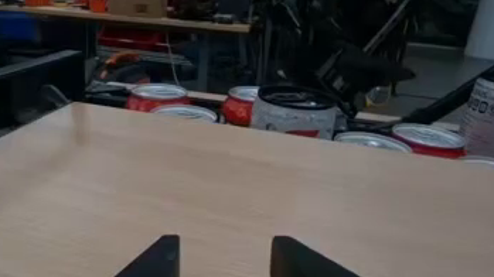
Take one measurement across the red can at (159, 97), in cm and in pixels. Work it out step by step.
Real size ≈ 5.3 cm
Endpoints: (129, 97), (187, 97)
Size in pixels = 187 − 129 = 58 px
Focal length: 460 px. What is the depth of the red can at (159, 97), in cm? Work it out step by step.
Depth = focal length × real size / size in pixels = 460 × 5.3 / 58 = 42.0 cm
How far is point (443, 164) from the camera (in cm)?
24.3
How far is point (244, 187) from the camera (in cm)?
20.5
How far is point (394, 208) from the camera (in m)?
0.195
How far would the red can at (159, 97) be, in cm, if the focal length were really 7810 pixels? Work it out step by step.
Depth = focal length × real size / size in pixels = 7810 × 5.3 / 58 = 713.7 cm
